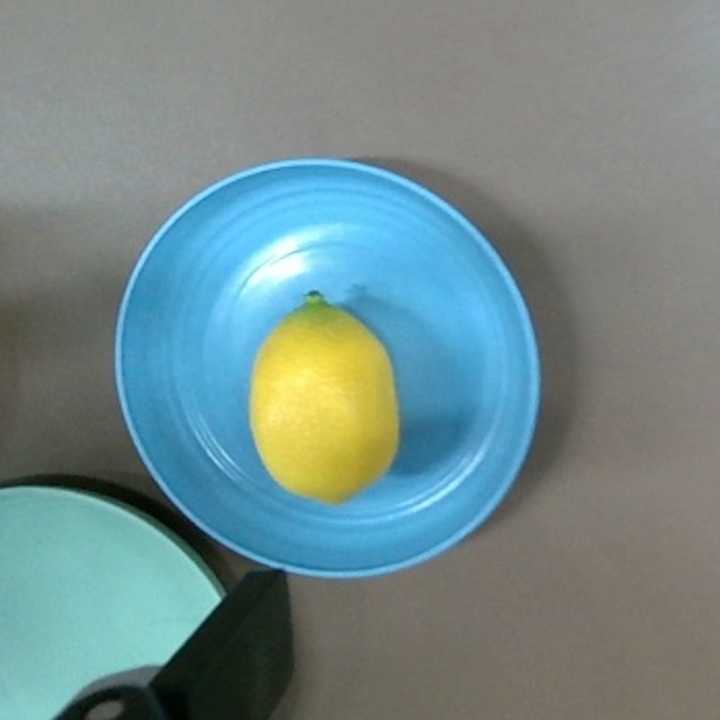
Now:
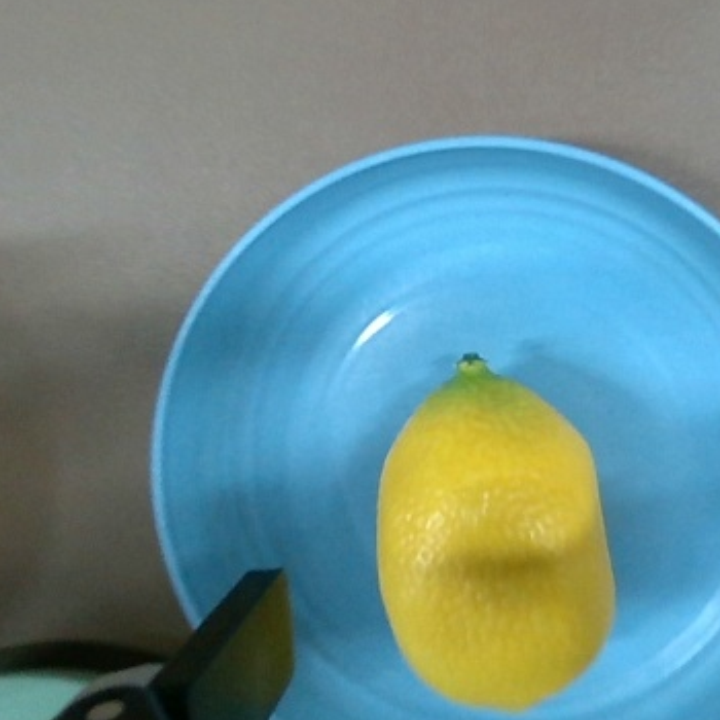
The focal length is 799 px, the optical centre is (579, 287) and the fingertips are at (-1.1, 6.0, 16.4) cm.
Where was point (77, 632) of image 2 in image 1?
[53, 468]
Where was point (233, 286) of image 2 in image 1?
[168, 244]
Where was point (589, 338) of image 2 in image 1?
[394, 285]
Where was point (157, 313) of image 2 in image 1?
[117, 260]
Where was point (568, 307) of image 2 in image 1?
[383, 266]
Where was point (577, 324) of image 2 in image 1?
[388, 276]
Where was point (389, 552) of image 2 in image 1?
[255, 401]
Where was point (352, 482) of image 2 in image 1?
[244, 368]
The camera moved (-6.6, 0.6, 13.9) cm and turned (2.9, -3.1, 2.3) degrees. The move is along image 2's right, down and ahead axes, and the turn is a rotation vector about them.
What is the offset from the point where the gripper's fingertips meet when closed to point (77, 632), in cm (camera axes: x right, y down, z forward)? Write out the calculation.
In image 1: (53, 468)
Lens distortion: small
Corrected for the turn = (53, 468) rotated by (-2.9, 3.1, -2.3) degrees = (115, 524)
Parallax in y = 524 − 632 = -108 px
Pixels from centre = 524 − 287 = 237 px
Depth = (focal length × move down − pixels from centre × move ahead) ÷ parallax = (799 × 0.6 − 237 × 13.9) ÷ (-108) = (479.4 − 3294.3) ÷ (-108) = -2814.9 ÷ (-108) = 26.1 cm
Right of the camera ≈ -16.7 cm
Down from the camera ≈ 11.4 cm
Offset = (right, down, depth) − fingertips = (-16.7, 11.4, 26.1) − (-1.1, 6.0, 16.4) = (-15.6, 5.4, 9.7) cm
If I closed now, would that point be between the fingertips? no
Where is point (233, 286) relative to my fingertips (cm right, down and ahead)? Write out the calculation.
In image 1: (168, 244)
Lens distortion: small
Corrected for the turn = (168, 244) rotated by (-2.9, 3.1, -2.3) degrees = (221, 300)
Parallax in y = 300 − 286 = 14 px
Pixels from centre = 300 − 287 = 13 px
Depth = (focal length × move down − pixels from centre × move ahead) ÷ parallax = (799 × 0.6 − 13 × 13.9) ÷ 14 = (479.4 − 180.7) ÷ 14 = 298.7 ÷ 14 = 21.3 cm
Right of the camera = (x − centre x) × depth ÷ focal length = (233 − 579) × 21.3 ÷ 799 = -9.2 cm
Down from the camera = (y − centre y) × depth ÷ focal length = (286 − 287) × 21.3 ÷ 799 = 0.0 cm
Offset = (right, down, depth) − fingertips = (-9.2, 0.0, 21.3) − (-1.1, 6.0, 16.4) = (-8.1, -6.0, 4.9) cm
If I closed now, would that point be between the fingertips? no
